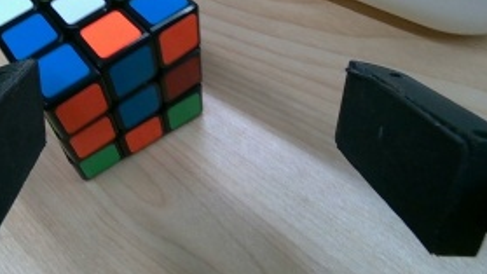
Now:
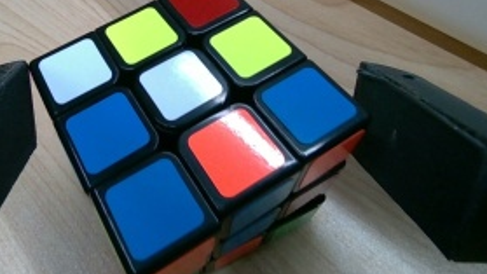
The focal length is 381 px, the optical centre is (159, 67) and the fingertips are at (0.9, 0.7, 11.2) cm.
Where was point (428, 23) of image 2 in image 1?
out of view
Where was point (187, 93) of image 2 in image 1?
[82, 8]
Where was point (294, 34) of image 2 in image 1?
out of view
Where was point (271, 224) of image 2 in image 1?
[160, 105]
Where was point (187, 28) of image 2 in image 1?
out of view
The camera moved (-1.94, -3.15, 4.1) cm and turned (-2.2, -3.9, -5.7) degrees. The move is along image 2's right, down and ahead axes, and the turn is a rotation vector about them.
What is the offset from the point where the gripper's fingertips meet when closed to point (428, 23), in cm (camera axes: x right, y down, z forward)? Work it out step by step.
Match in image 1: out of view, so can't triangulate
Estimated depth ~ 14.4 cm
Right of the camera = (x - centre x) * depth / focal length = (428 - 159) * 14.4 / 381 = 10.2 cm
Down from the camera = (y - centre y) * depth / focal length = (23 - 67) * 14.4 / 381 = -1.7 cm
Offset = (right, down, depth) - fingertips = (10.2, -1.7, 14.4) - (0.9, 0.7, 11.2) = (9.3, -2.4, 3.2) cm
Would the fingertips close on that exact spot? no
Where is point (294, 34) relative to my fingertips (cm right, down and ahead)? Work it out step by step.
Match in image 1: out of view, so can't triangulate
Estimated depth ~ 16.0 cm
Right of the camera = (x - centre x) * depth / focal length = (294 - 159) * 16.0 / 381 = 5.7 cm
Down from the camera = (y - centre y) * depth / focal length = (34 - 67) * 16.0 / 381 = -1.4 cm
Offset = (right, down, depth) - fingertips = (5.7, -1.4, 16.0) - (0.9, 0.7, 11.2) = (4.8, -2.1, 4.8) cm
Would the fingertips close on that exact spot? no
